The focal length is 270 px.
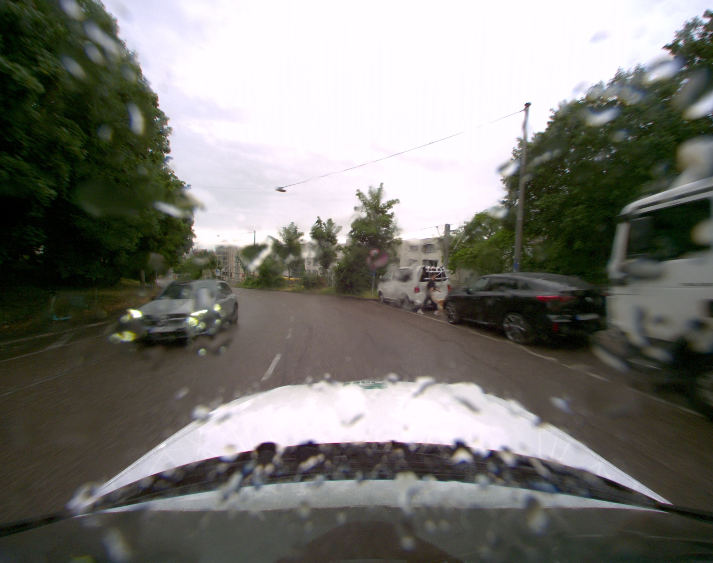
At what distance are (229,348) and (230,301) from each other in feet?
11.2

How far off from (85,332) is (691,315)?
1443 cm

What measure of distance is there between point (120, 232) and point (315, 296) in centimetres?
1378

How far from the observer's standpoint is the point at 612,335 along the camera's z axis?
11.8 ft

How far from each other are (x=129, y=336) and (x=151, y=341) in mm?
2309

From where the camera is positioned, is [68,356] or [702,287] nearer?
[702,287]

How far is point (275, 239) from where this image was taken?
31.0m

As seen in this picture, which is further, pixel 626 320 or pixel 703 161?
pixel 626 320

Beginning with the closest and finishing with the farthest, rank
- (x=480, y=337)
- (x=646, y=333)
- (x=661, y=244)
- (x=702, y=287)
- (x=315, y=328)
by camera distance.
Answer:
1. (x=702, y=287)
2. (x=661, y=244)
3. (x=646, y=333)
4. (x=480, y=337)
5. (x=315, y=328)

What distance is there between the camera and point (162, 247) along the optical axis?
14.5m

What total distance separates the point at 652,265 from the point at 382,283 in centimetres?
1180

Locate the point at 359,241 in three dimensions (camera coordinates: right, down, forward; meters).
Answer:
(-0.16, -2.62, 18.27)

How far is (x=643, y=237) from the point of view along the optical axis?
3162 mm

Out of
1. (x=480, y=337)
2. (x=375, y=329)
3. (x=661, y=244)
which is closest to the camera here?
(x=661, y=244)

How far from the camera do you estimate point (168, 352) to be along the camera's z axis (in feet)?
21.4

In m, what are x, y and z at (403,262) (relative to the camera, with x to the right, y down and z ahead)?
(8.37, -3.37, 53.49)

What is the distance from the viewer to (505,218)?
74.6 ft

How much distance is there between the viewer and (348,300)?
58.3 ft

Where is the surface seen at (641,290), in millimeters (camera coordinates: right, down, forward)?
(3455, 133, 3294)

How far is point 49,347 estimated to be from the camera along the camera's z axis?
6.93 m

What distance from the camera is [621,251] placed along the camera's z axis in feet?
11.5

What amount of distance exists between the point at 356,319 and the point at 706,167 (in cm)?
853

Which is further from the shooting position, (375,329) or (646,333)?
(375,329)
